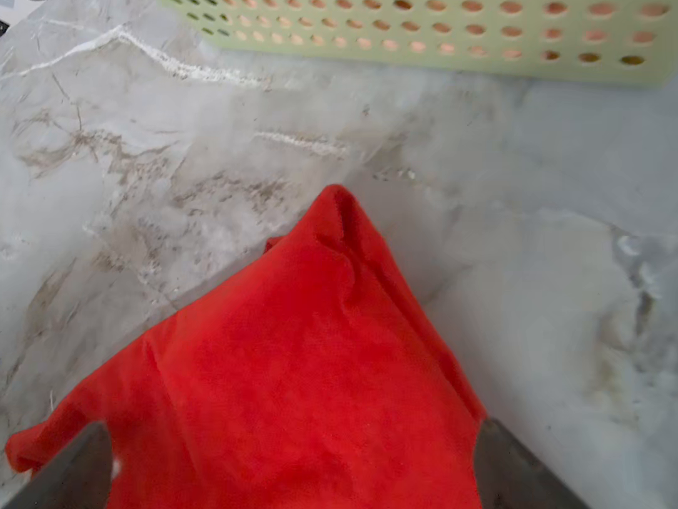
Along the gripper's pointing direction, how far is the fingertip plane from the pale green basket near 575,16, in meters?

The pale green basket near 575,16 lies ahead of the gripper tips, along the gripper axis, by 0.104m.

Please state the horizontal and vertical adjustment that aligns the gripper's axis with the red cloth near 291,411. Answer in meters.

The in-plane displacement from the gripper axis to the red cloth near 291,411 amounts to 0.001m to the right and 0.074m down.

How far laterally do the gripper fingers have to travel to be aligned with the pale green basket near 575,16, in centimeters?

Measured sideways from the fingers, the position of the pale green basket near 575,16 is 10.6cm to the right.

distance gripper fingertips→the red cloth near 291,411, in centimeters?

From the end effector fingertips to the red cloth near 291,411 it is 9.9cm.

